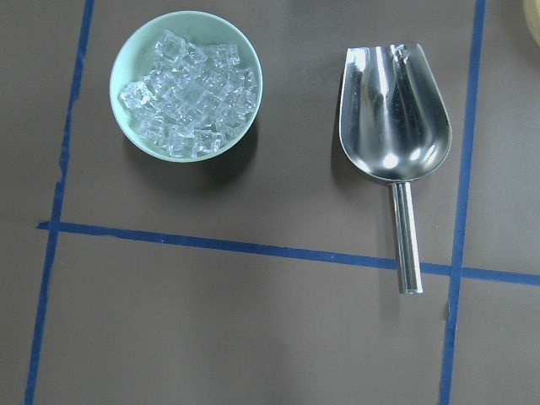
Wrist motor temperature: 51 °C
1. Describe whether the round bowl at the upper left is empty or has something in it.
The bowl has a pile of clear, ice-like cubes in it.
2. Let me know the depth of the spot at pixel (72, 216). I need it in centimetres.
Roughly 39.8 centimeters
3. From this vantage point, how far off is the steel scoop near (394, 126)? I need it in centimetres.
Roughly 36.5 centimeters
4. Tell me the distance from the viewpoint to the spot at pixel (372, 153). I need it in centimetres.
Roughly 36.1 centimeters
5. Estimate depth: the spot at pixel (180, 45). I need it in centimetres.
Roughly 36.3 centimeters
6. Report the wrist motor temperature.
The wrist motor temperature is 51 °C.
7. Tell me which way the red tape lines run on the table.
The tape is blue, not red; it runs lengthwise and crosswise
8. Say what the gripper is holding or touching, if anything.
Nothing that can be seen
